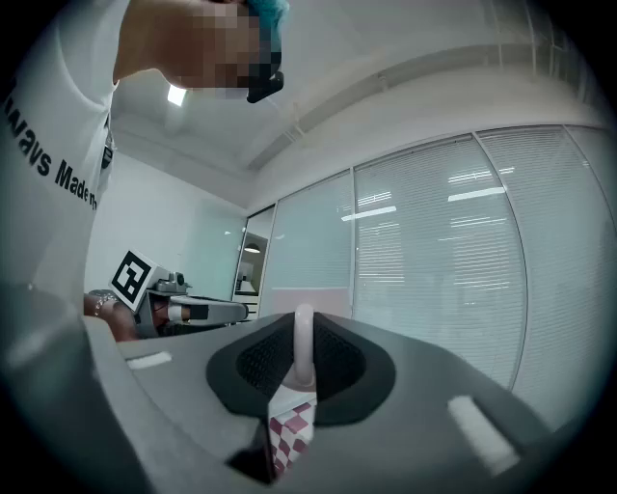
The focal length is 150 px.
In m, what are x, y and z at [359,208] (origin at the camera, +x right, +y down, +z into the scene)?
(0.419, -0.300, 1.149)

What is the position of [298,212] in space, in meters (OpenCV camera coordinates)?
(-0.115, -0.372, 1.641)

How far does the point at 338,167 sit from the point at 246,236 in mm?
2012

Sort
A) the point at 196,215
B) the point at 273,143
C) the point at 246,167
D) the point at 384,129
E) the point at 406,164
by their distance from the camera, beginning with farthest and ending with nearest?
the point at 246,167 > the point at 273,143 > the point at 196,215 > the point at 384,129 > the point at 406,164

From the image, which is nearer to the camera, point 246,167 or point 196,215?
point 196,215

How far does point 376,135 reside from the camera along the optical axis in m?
1.169

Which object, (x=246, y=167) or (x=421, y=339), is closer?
(x=421, y=339)

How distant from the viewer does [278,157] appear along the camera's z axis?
8.177 feet

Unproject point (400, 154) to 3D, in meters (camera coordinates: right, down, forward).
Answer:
(0.784, -0.769, 1.001)

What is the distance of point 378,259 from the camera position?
94.3 cm

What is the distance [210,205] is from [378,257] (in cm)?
261.2

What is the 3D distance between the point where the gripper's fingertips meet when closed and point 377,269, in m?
0.956

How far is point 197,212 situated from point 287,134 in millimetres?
1909

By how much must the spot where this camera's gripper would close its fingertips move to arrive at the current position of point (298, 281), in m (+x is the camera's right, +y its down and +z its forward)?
(-0.089, 0.291, 1.252)

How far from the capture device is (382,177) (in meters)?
1.082

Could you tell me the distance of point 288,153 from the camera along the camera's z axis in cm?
224.3

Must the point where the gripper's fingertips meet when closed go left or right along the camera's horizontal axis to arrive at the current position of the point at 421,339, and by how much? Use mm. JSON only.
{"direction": "right", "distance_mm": 654}

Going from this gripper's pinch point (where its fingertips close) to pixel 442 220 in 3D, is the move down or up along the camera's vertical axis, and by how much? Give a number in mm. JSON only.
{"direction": "up", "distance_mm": 208}

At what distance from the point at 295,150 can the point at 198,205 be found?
1846 mm

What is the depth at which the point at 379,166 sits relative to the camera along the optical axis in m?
1.123

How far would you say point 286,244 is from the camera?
1621 mm

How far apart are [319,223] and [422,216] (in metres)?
0.864

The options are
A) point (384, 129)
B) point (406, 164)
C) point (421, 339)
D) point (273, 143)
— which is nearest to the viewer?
point (421, 339)

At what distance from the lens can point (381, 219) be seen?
1.004m

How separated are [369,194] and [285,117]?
1734 mm

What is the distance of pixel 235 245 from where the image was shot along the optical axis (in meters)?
2.471
